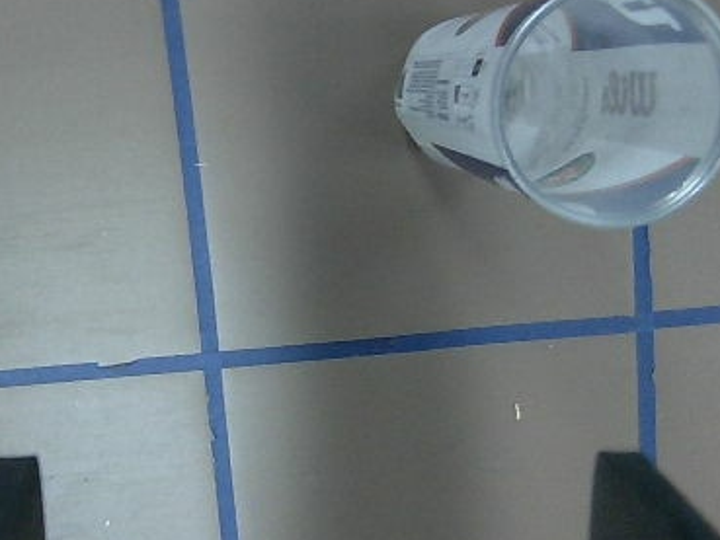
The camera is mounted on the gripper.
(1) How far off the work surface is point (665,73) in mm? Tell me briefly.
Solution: Relative to the work surface, the height of point (665,73) is 170 millimeters.
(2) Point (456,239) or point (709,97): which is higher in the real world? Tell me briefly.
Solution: The one that's higher is point (709,97).
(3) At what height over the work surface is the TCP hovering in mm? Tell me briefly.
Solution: To bring its tips level with the work surface, the hand must descend 336 millimeters.
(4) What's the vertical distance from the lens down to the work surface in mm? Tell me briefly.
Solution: The camera is 487 millimeters above the work surface.
